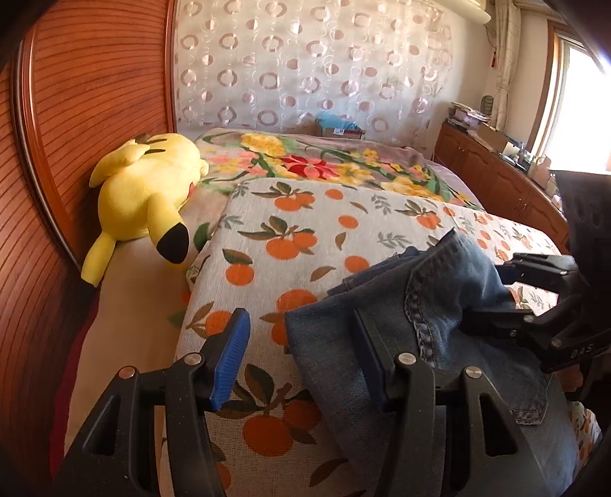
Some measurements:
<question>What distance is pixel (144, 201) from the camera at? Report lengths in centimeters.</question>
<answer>35.5 centimeters</answer>
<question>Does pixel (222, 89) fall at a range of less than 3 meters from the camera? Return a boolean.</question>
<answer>true</answer>
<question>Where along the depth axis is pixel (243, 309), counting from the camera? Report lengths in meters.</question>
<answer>0.114 meters</answer>
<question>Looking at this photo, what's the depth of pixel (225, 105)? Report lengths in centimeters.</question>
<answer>143.7 centimeters</answer>
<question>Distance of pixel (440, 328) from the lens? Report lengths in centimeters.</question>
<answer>11.6 centimeters</answer>
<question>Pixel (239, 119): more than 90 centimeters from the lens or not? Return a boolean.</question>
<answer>true</answer>
